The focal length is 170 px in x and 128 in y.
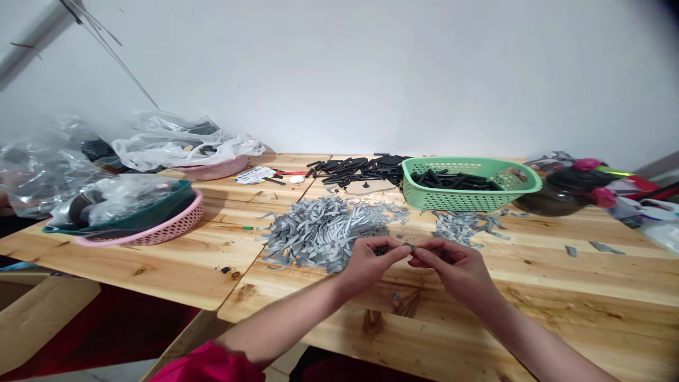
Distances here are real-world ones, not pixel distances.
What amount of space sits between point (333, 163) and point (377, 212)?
0.380m

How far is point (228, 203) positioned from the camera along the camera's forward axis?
0.544 m

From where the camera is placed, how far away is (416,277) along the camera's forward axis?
308mm

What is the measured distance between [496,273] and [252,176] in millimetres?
807

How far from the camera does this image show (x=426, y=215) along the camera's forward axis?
0.434 m

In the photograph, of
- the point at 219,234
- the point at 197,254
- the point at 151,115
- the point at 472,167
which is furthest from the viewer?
the point at 151,115

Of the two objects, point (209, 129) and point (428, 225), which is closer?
point (428, 225)

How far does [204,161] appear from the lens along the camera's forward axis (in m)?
0.554

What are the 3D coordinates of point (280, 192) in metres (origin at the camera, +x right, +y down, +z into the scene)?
(-0.212, 0.010, 0.572)

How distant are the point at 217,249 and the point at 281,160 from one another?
21.92 inches

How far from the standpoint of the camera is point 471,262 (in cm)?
21.8

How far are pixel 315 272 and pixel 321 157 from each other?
0.637 m

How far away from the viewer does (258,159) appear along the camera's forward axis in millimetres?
843

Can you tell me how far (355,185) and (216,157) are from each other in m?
0.494

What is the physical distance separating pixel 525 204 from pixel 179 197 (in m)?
0.891

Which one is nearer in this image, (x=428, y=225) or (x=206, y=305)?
(x=206, y=305)

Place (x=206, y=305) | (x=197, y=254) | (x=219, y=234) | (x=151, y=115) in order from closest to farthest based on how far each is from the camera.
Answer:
1. (x=206, y=305)
2. (x=197, y=254)
3. (x=219, y=234)
4. (x=151, y=115)

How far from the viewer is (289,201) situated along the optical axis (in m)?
0.519

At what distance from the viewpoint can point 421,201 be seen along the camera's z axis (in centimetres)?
42.0

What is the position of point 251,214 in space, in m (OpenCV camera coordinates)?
(-0.266, 0.095, 0.490)

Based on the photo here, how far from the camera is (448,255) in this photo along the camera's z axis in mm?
244

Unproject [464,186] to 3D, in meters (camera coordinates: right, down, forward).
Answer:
(0.330, -0.013, 0.444)

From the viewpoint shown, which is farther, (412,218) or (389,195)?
(389,195)
